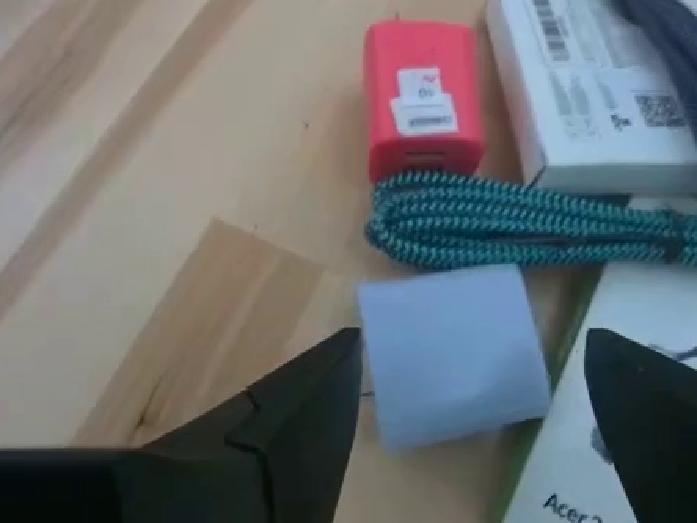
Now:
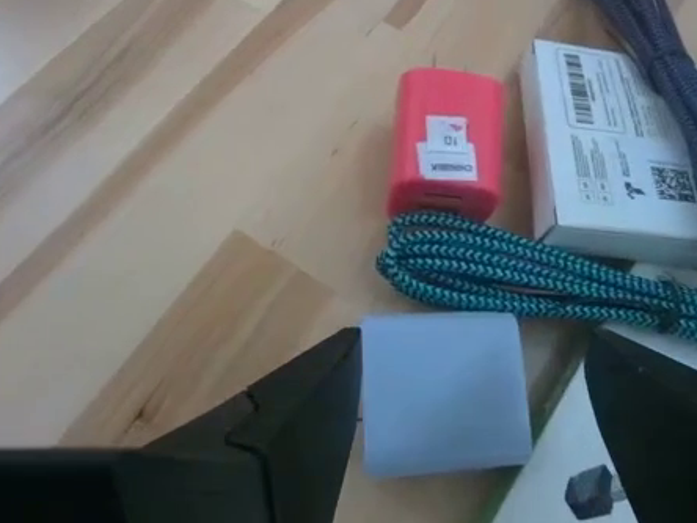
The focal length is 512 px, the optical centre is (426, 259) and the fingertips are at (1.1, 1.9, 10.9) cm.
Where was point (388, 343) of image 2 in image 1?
[389, 311]
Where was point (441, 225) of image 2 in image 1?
[427, 183]
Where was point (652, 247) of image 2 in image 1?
[647, 177]
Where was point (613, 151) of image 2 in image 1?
[593, 85]
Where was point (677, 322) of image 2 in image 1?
[682, 251]
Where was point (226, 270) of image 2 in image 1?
[211, 261]
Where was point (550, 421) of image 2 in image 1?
[565, 369]
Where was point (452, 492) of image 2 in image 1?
[474, 450]
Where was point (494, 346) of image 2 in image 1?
[499, 300]
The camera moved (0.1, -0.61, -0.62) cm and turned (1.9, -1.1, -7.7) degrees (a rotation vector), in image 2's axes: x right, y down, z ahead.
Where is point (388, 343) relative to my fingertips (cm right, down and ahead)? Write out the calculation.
Same point in image 1: (389, 311)
Lens distortion: small
Corrected for the turn = (389, 311) rotated by (-1.9, 1.1, 7.7) degrees = (391, 323)
Disparity in y = 323 − 343 = -20 px
Pixels from centre = 323 − 259 = 64 px
Depth = (focal length × move down − pixels from centre × move ahead) / disparity = (512 × (-0.61) − 64 × (-0.62)) / (-20) = (-312.32 − (-39.68)) / (-20) = -272.64 / (-20) = 13.6 cm
Right of the camera = (x − centre x) × depth / focal length = (388 − 426) × 13.6 / 512 = -1.0 cm
Down from the camera = (y − centre y) × depth / focal length = (343 − 259) × 13.6 / 512 = 2.2 cm
Offset = (right, down, depth) − fingertips = (-1.0, 2.2, 13.6) − (1.1, 1.9, 10.9) = (-2.1, 0.3, 2.7) cm
Would the fingertips close on that exact spot? no
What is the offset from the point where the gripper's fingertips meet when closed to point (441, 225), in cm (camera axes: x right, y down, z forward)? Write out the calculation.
Same point in image 1: (427, 183)
Lens distortion: small
Corrected for the turn = (427, 183) rotated by (-1.9, 1.1, 7.7) degrees = (446, 202)
Disparity in y = 202 − 225 = -23 px
Pixels from centre = 202 − 259 = -57 px
Depth = (focal length × move down − pixels from centre × move ahead) / disparity = (512 × (-0.61) − (-57) × (-0.62)) / (-23) = (-312.32 − 35.34) / (-23) = -347.66 / (-23) = 15.1 cm
Right of the camera = (x − centre x) × depth / focal length = (441 − 426) × 15.1 / 512 = 0.4 cm
Down from the camera = (y − centre y) × depth / focal length = (225 − 259) × 15.1 / 512 = -1.0 cm
Offset = (right, down, depth) − fingertips = (0.4, -1.0, 15.1) − (1.1, 1.9, 10.9) = (-0.7, -2.9, 4.2) cm
Would the fingertips close on that exact spot? no
